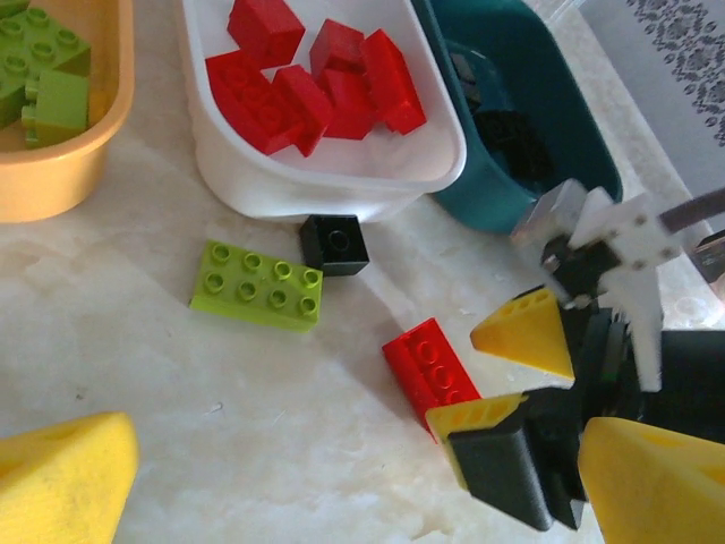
**In image pixel coordinates, with x growing rightward, does the green brick at <258, 285> have a smaller x value than the red brick at <421, 365>?**
Yes.

**If the camera were rotated 180 degrees about its viewing axis, would the green brick at <258, 285> appear to the right of the gripper?**
Yes.

